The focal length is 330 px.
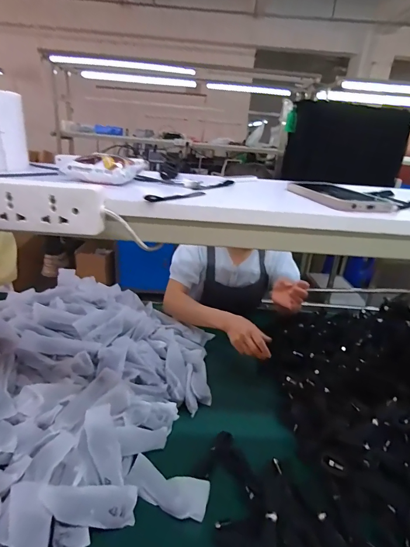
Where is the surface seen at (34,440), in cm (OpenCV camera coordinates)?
(-27.5, 27.0, 52.7)

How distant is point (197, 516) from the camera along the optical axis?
0.505m

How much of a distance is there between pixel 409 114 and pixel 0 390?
6.747 feet

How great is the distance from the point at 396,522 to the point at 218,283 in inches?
28.46

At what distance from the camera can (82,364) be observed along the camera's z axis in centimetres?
69.4

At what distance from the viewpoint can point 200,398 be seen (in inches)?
29.21

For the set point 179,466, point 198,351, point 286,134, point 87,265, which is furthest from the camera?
point 87,265

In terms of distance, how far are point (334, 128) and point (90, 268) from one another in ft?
6.388

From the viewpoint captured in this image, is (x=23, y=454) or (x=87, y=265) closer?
(x=23, y=454)

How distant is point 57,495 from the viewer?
1.553 feet

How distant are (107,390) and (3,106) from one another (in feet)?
1.674

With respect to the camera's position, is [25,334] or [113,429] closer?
[113,429]

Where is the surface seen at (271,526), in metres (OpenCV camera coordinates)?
(0.100, 0.377, 0.487)

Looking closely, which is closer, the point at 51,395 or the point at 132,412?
the point at 51,395

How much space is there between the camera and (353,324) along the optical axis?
89.3 cm

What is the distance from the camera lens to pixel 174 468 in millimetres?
577

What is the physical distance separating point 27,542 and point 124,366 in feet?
1.070

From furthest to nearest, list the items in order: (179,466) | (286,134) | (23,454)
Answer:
(286,134)
(179,466)
(23,454)

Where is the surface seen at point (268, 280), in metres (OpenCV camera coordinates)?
(0.207, 0.022, 1.069)

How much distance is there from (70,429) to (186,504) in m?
0.227

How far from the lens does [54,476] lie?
51.5 cm

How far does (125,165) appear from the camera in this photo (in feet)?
1.489

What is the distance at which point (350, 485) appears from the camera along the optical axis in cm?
53.8
